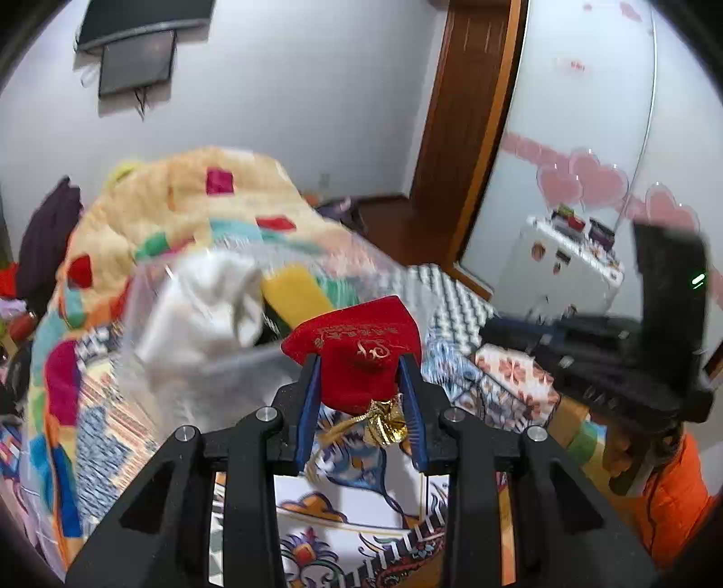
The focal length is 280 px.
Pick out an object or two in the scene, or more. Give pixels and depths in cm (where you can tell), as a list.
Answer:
- clear plastic bin (217, 358)
- wooden door (466, 118): 165.4 cm
- gold tassel (384, 421): 11.5 cm
- red velvet pouch (357, 351): 12.1 cm
- white suitcase (565, 272): 63.4 cm

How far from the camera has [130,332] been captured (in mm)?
140

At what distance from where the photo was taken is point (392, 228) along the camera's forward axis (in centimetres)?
201.6

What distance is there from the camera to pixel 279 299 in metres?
0.189

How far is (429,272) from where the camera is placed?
1.470 feet

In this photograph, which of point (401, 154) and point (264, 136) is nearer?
point (264, 136)

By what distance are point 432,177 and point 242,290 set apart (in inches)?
88.31

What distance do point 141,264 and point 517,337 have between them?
322 millimetres

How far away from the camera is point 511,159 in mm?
1042

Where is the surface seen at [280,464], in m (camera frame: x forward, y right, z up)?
(0.063, -0.022, -0.047)

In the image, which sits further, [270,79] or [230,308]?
[270,79]

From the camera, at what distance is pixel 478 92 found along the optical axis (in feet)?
4.888

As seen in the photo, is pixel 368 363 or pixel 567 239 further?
pixel 567 239

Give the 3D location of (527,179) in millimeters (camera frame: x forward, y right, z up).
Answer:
(1015, 740, 504)

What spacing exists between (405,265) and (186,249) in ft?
4.435

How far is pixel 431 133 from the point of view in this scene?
1943mm

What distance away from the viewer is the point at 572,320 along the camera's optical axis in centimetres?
16.8

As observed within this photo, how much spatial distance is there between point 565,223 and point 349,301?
0.774 m
